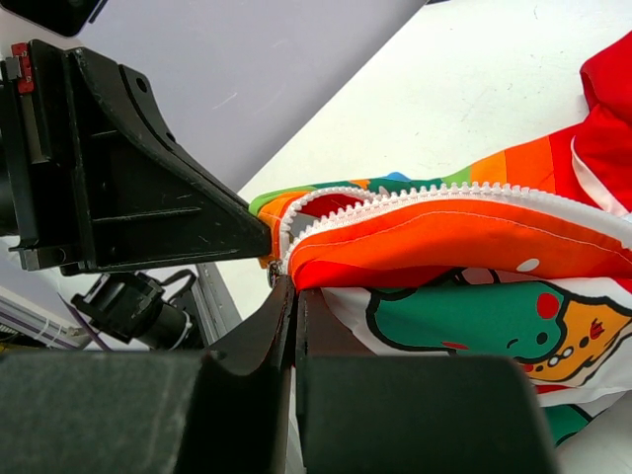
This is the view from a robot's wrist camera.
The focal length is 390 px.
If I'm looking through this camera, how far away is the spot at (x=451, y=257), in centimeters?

Approximately 13.1 cm.

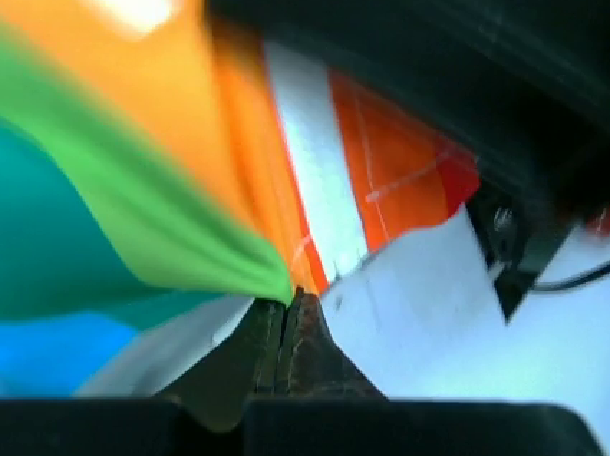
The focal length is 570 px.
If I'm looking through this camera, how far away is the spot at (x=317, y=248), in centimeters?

Approximately 14.5 cm.

